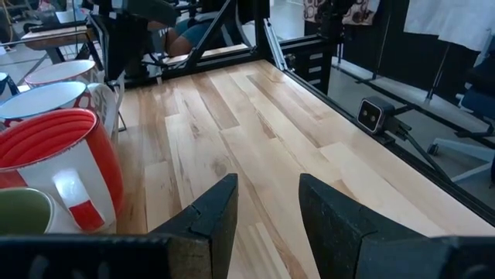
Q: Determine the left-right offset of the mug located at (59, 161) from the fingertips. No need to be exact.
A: 15 cm left.
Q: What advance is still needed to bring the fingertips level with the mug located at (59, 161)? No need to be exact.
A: Approximately 7 cm.
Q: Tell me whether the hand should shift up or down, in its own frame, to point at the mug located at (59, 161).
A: Down.
